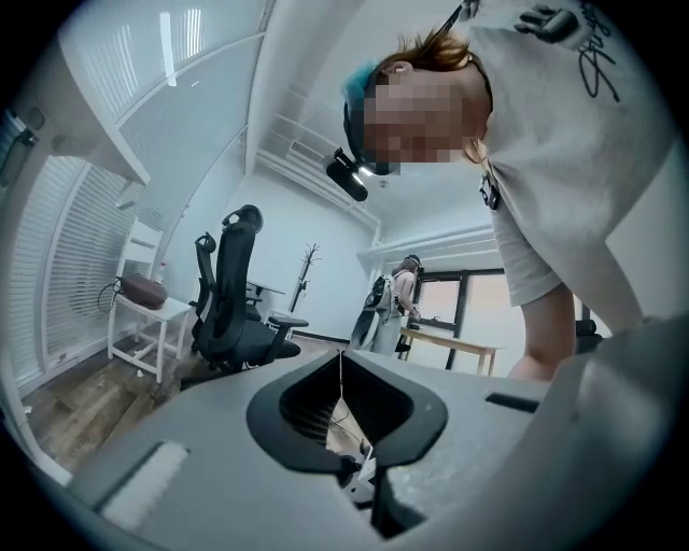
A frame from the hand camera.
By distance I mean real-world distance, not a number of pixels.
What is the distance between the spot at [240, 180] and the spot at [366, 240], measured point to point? approximately 2842 millimeters
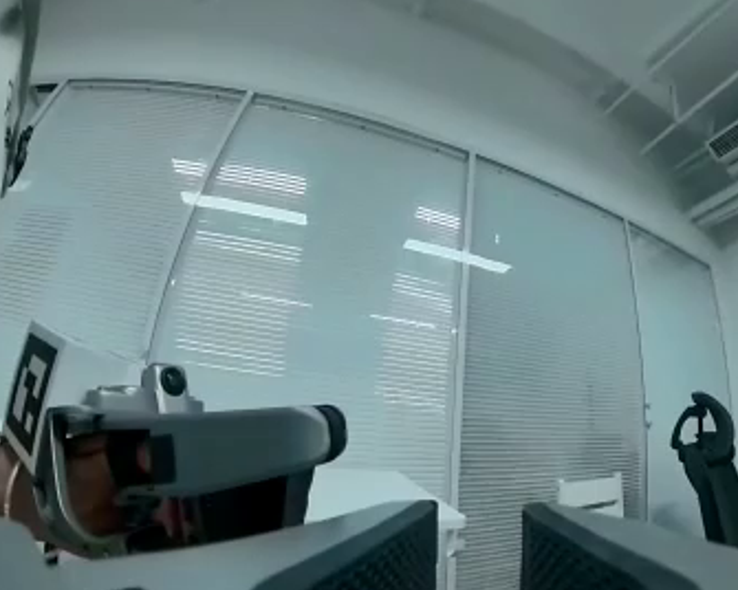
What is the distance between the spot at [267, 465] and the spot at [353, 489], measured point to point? approximately 695 millimeters
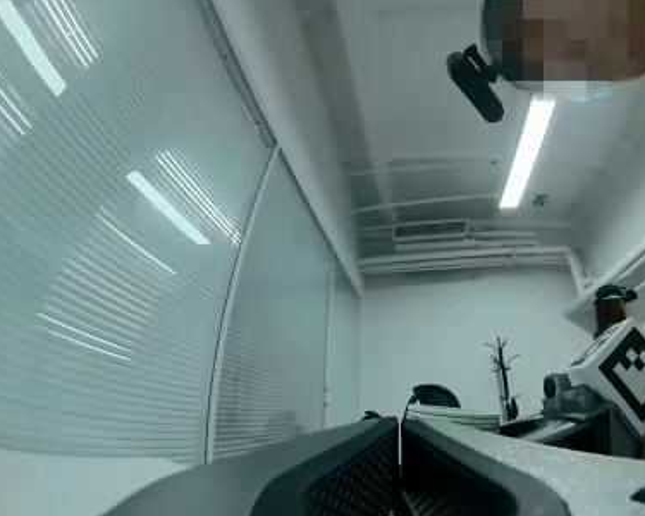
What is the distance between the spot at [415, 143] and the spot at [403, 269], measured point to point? approximately 1495 millimeters
